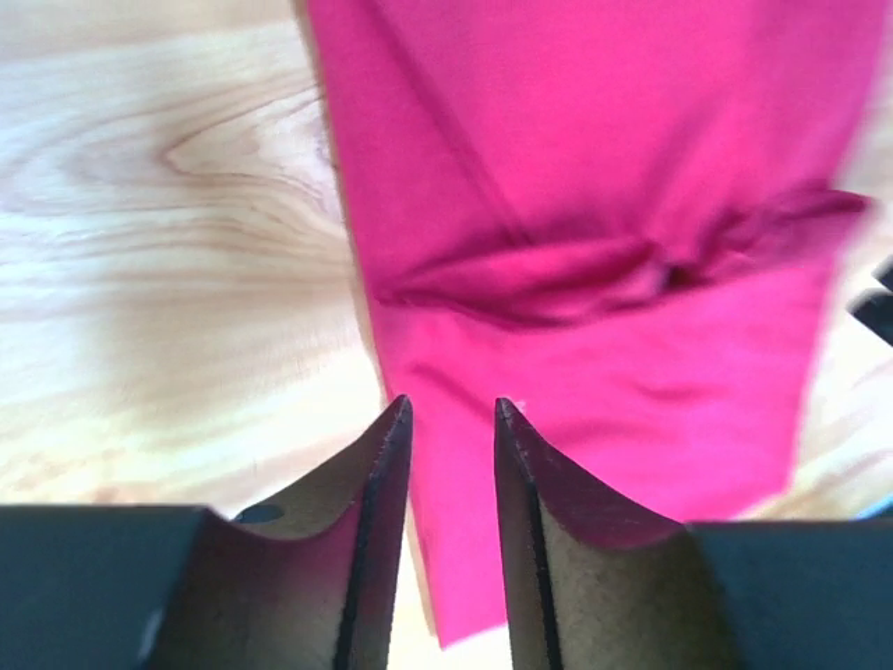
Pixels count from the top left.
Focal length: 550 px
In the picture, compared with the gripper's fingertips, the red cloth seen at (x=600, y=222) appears higher.
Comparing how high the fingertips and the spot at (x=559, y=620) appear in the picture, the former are higher.
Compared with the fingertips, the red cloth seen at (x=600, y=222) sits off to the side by 5 cm to the right.
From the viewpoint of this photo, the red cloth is 20 cm away.
